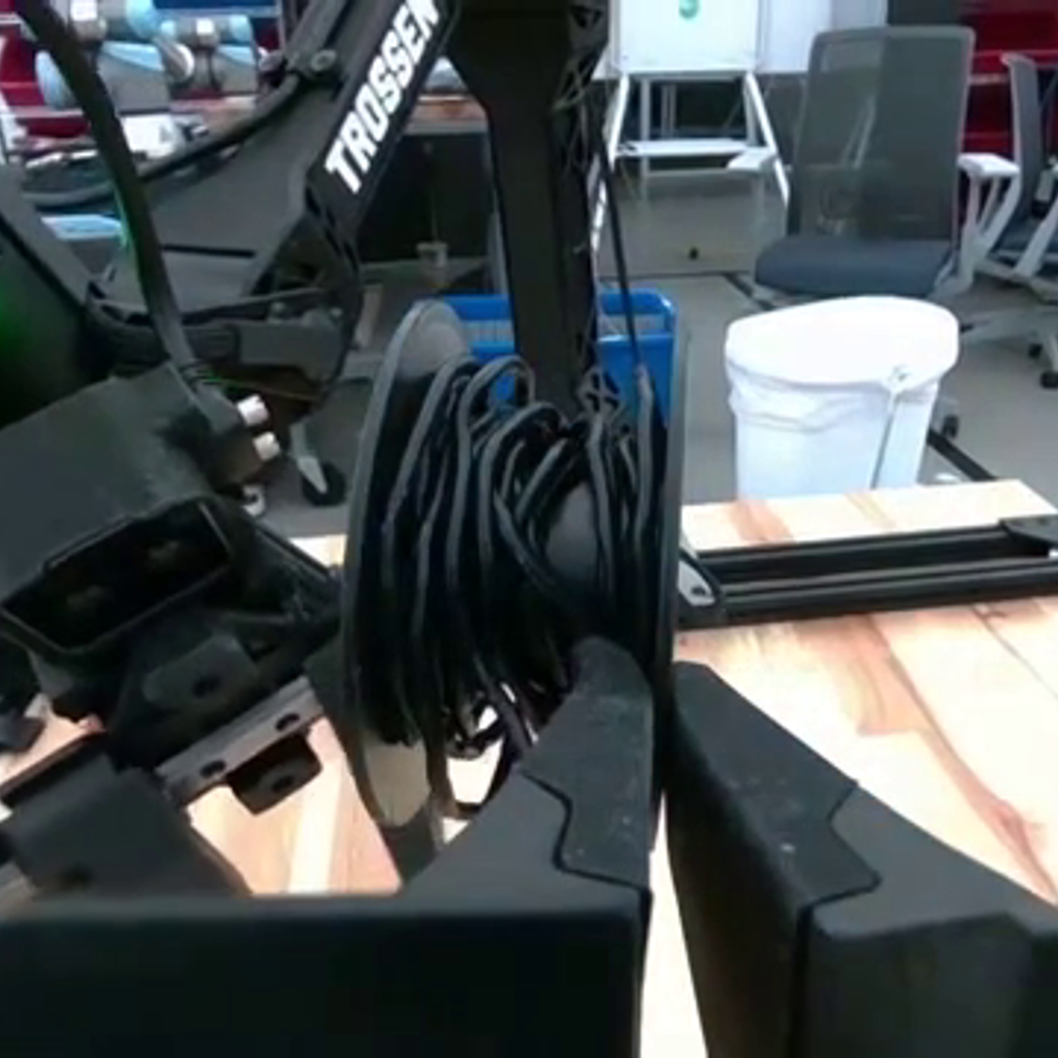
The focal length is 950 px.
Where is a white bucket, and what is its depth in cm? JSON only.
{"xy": [839, 362], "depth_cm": 167.0}
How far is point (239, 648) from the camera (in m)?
0.221
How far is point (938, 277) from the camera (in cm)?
253.2
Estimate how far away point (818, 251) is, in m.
2.675
